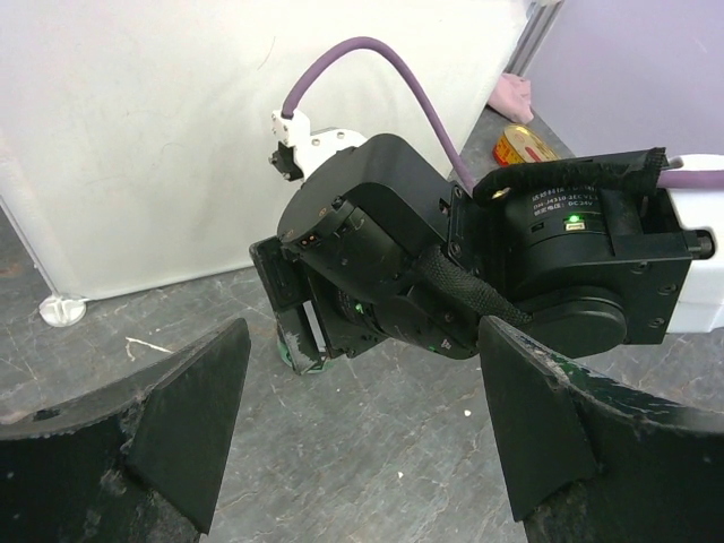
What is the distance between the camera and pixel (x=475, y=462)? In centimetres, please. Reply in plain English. The depth of pixel (x=475, y=462) is 42.7 centimetres.
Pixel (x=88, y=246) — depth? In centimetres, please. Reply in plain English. Measured from the camera, pixel (x=88, y=246) is 36.1 centimetres away.
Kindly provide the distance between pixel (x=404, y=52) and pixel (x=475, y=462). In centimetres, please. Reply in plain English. Pixel (x=404, y=52) and pixel (x=475, y=462) sit about 37.3 centimetres from each other.
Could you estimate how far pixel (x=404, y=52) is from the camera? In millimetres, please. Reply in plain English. Pixel (x=404, y=52) sits 338 millimetres from the camera.
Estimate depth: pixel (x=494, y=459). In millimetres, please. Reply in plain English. From the lens, pixel (x=494, y=459) is about 434 millimetres away.
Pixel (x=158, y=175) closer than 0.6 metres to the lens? Yep
